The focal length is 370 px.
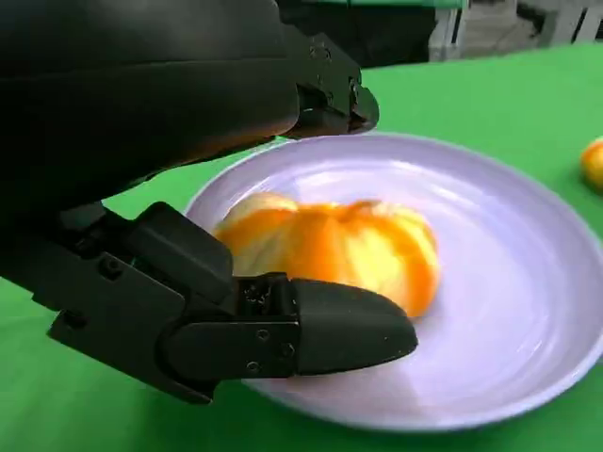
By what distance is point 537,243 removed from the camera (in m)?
0.184

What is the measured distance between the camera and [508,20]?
257.9cm

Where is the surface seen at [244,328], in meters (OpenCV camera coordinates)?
(-0.014, 0.023, 0.084)

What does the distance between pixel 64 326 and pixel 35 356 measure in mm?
112

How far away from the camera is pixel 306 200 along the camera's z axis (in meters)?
0.234

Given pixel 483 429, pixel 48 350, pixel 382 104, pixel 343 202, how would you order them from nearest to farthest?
1. pixel 483 429
2. pixel 48 350
3. pixel 343 202
4. pixel 382 104

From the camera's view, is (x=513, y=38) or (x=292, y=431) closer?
(x=292, y=431)

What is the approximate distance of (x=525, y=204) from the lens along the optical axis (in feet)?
0.655

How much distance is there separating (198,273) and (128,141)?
3.5 centimetres

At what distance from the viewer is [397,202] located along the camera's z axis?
23.0 centimetres

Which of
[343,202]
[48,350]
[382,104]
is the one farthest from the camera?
[382,104]

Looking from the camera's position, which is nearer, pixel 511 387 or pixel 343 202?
pixel 511 387

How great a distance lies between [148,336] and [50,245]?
0.027 metres

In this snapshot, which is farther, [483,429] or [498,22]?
[498,22]

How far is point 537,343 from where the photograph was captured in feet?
0.476

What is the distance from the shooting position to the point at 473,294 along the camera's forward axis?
172 millimetres

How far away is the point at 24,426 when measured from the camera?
135mm

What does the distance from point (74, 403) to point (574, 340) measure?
0.625 ft

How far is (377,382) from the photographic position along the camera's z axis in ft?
0.454

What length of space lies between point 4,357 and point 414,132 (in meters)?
0.313

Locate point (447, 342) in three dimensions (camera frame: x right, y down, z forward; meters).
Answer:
(0.058, 0.048, 0.152)

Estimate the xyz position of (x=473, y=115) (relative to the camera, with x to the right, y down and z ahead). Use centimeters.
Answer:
(15.8, -10.7, 34.9)

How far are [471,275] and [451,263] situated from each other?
0.038 ft
